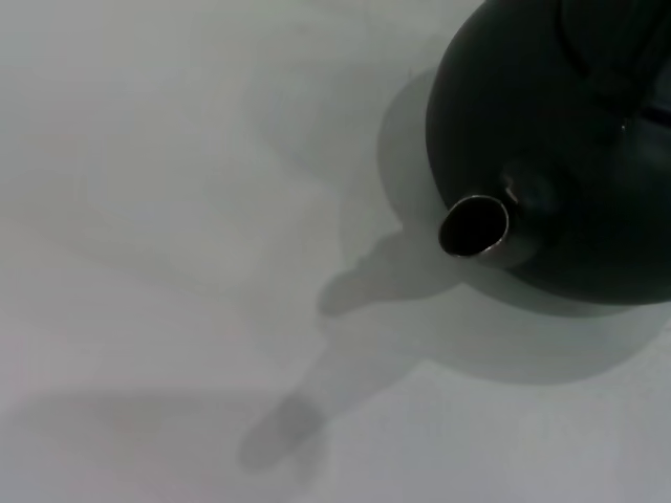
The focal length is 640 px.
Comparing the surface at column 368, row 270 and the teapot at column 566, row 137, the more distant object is the surface at column 368, row 270.
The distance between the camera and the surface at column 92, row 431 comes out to 218 mm.
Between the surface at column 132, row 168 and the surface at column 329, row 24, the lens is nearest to the surface at column 132, row 168.
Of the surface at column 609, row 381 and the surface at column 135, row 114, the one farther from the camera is the surface at column 135, row 114.
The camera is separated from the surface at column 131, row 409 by 223 mm.
